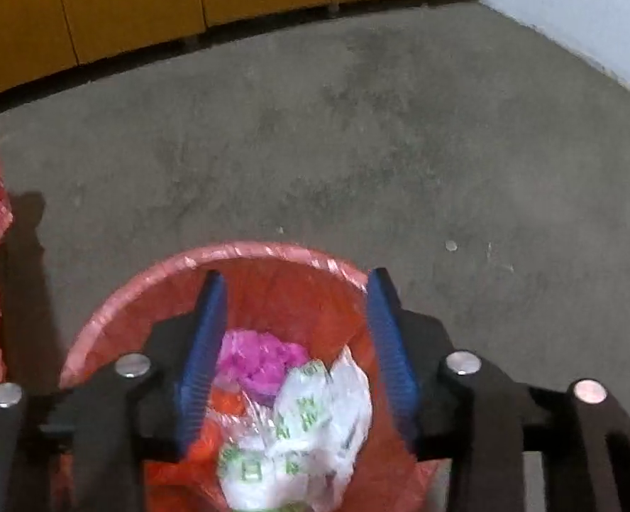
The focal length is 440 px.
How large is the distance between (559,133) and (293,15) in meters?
0.929

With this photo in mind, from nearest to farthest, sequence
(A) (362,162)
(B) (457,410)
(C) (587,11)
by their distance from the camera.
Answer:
(B) (457,410) → (A) (362,162) → (C) (587,11)

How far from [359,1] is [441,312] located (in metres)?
1.234

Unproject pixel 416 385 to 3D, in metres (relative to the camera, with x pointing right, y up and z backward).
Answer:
(0.020, -0.025, -0.081)

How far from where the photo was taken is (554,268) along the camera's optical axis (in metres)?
0.698

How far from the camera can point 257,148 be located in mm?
876

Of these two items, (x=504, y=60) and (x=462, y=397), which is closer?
(x=462, y=397)

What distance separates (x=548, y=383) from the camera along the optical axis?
0.569m

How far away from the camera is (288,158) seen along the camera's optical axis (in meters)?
0.857

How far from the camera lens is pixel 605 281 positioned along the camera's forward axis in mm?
677

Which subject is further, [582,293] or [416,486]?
[582,293]

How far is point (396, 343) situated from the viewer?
94 mm

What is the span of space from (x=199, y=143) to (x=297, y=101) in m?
0.260

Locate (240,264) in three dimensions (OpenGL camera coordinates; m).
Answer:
(-0.063, -0.008, -0.369)

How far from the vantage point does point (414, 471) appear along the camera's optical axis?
27.6 cm

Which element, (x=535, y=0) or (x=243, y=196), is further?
(x=535, y=0)

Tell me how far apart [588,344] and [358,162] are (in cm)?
55.6

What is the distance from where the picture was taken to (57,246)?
0.701 meters

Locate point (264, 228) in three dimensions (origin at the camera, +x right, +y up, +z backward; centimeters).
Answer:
(-8.6, 4.7, -75.0)

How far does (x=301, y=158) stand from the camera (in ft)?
2.828

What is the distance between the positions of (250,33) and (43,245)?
90.1cm

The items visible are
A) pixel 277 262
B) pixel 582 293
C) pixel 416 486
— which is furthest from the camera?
pixel 582 293

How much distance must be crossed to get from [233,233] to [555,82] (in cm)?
106.3
